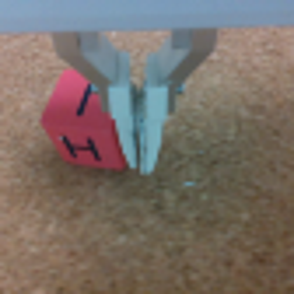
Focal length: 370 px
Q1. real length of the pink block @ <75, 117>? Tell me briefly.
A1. 4.3 centimeters end to end.

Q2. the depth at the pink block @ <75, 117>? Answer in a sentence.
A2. It's 16.0 centimeters away.

